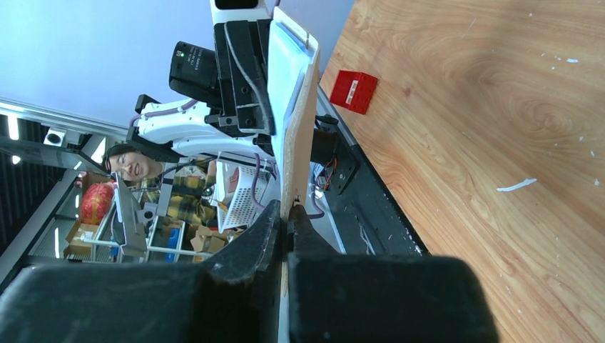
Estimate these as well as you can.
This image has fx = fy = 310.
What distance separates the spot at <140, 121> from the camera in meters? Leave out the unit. 0.527
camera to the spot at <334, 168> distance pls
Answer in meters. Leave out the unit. 0.562
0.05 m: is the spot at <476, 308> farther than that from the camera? No.
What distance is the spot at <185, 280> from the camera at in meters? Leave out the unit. 0.033
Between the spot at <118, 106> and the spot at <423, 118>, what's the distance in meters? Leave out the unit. 0.736
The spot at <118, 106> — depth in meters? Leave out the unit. 0.773
